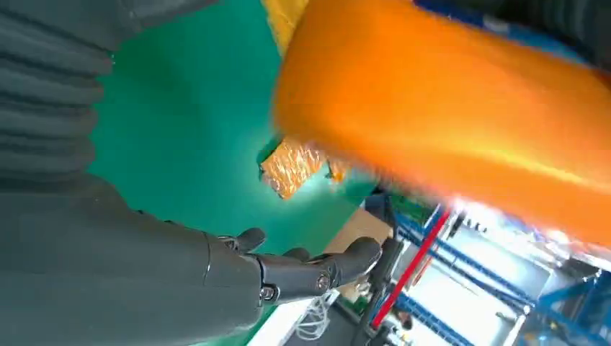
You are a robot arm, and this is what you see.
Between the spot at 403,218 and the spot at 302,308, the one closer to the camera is the spot at 302,308.
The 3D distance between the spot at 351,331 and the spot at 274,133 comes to 76 cm.
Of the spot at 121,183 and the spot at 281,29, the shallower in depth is the spot at 121,183.
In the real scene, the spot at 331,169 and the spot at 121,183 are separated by 38 cm, point to point.
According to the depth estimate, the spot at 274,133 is 42 cm from the camera.
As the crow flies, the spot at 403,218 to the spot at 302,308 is 215 cm.
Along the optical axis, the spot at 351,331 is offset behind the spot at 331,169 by 34 cm.
